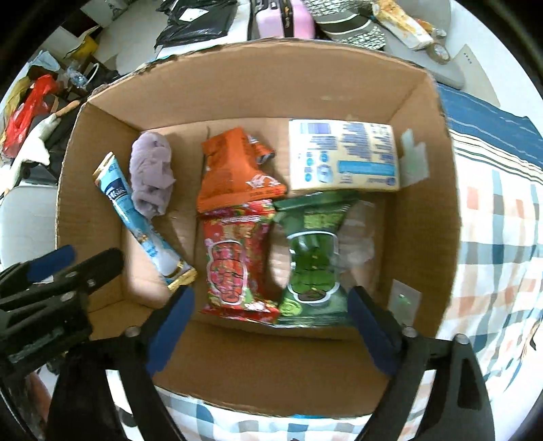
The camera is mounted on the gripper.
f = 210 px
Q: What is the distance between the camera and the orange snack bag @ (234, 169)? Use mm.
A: 168 mm.
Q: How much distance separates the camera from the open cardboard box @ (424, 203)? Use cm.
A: 12.7 cm.
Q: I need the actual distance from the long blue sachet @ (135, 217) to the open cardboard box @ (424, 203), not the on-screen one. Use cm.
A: 26.5 cm.
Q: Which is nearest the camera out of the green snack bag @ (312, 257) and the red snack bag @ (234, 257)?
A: The green snack bag.
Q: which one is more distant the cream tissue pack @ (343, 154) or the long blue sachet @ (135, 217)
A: The long blue sachet.
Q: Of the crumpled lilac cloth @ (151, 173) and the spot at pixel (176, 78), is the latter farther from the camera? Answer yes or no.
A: No.
